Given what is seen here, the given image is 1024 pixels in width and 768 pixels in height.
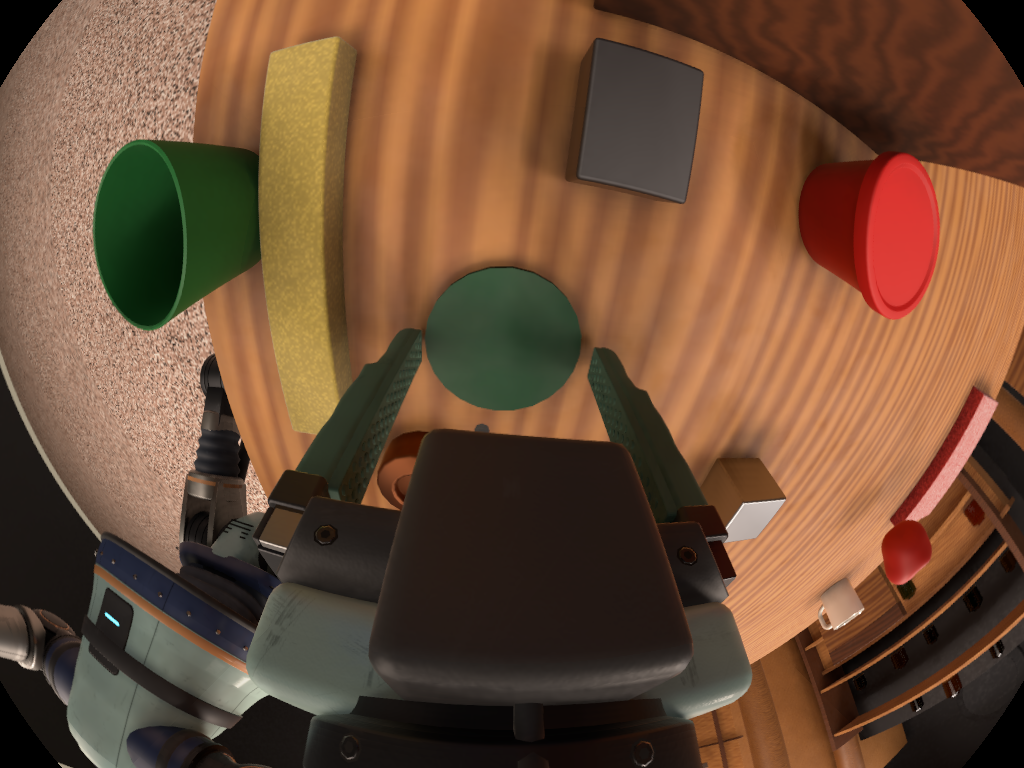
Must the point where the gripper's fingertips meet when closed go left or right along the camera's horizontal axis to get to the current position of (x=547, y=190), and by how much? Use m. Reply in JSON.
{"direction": "right", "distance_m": 0.018}

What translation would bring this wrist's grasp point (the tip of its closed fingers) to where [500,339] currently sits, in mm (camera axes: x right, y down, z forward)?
(-3, -7, 0)

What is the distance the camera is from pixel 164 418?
1.184 metres

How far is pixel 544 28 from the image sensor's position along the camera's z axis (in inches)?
3.89

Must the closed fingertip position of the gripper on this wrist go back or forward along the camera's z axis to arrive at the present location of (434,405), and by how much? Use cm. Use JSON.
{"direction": "forward", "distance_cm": 2.8}

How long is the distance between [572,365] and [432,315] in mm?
72

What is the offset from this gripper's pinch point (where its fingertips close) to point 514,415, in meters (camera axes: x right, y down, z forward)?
(0.004, 0.032, 0.032)

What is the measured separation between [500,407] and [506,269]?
73 mm

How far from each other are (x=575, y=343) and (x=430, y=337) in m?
0.070

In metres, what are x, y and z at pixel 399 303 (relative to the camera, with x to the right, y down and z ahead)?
(-0.055, -0.039, 0.166)

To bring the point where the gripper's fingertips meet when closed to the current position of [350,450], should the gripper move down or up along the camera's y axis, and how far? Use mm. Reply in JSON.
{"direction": "down", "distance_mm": 32}

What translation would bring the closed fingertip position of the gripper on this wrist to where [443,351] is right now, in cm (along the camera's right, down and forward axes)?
(-3.1, -0.1, 0.3)

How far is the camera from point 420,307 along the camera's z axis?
0.547 ft

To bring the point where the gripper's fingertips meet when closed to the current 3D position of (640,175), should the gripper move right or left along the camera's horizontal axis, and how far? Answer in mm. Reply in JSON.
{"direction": "right", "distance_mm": 49}

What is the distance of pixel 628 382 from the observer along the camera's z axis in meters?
0.138

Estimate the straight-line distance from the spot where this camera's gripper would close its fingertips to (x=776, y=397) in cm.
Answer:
18.5

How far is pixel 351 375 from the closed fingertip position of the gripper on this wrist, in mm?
88

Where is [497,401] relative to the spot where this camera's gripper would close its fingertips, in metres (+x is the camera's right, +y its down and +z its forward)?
(-0.005, 0.024, 0.018)

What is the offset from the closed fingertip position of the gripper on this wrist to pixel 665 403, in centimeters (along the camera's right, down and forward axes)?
(9.3, 2.6, 2.9)

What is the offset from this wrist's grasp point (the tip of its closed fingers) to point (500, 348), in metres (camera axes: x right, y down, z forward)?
(-0.003, -0.003, 0.003)
